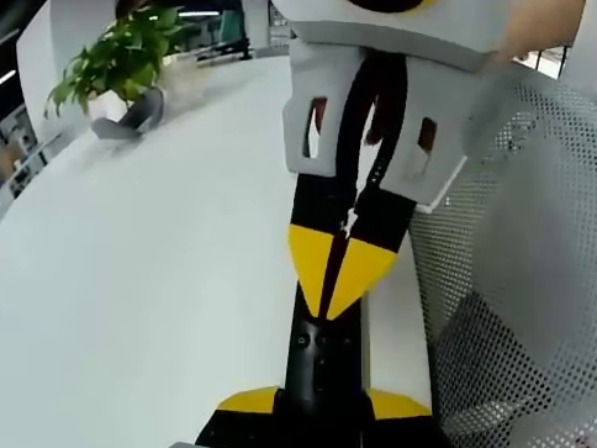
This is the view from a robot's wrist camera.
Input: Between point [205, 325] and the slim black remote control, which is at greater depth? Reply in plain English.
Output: Point [205, 325], it's more distant.
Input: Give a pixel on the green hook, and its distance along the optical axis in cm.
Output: There isn't a green hook in this view.
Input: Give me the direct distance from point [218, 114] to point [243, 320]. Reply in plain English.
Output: My estimate is 43.3 centimetres.
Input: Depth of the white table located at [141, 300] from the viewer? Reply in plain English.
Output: Its depth is about 16.7 centimetres.
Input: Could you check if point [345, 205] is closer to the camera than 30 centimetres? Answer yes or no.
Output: yes
